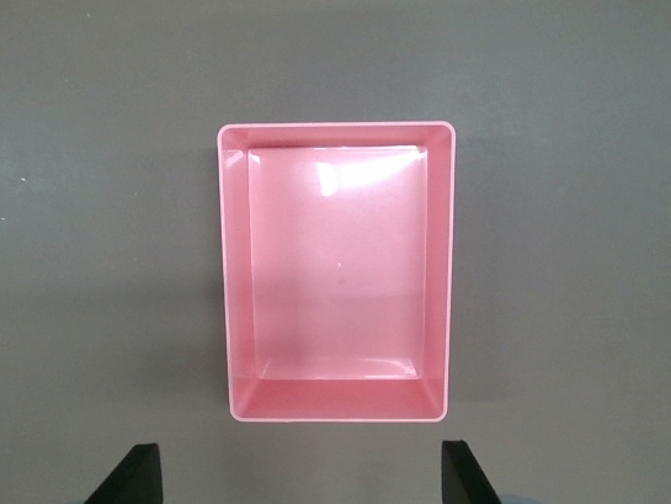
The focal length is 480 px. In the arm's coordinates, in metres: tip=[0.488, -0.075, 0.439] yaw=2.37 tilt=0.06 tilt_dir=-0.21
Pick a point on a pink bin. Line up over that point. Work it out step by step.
Pink bin: at (337, 275)
Going straight down, the gripper lands at: (338, 272)
Error right in the image: about -0.001 m
Error up in the image: about -0.004 m
Image right, in the arm's axes = (cos(yaw), sin(yaw)) = (cos(2.37), sin(2.37)) = (-0.717, 0.697)
Image up, in the arm's axes = (-sin(yaw), cos(yaw)) = (-0.697, -0.717)
Move = error right * image right + error up * image up = -0.001 * (-0.717, 0.697) + (-0.004) * (-0.697, -0.717) = (0.004, 0.002) m
New position = tip + move = (0.488, -0.075) + (0.004, 0.002) = (0.492, -0.073) m
Distance to move = sqrt(0.004^2 + 0.002^2) = 0.004 m
Lined up to begin with (within 0.02 m)? 0.004 < 0.02, so yes
